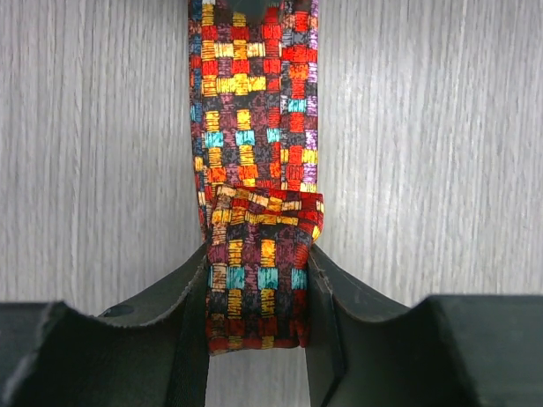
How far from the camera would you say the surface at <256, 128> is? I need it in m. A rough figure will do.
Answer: 0.14 m
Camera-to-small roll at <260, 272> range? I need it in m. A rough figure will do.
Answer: 0.11 m
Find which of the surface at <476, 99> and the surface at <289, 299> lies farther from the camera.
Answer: the surface at <476, 99>
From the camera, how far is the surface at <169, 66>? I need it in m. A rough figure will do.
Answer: 0.15 m
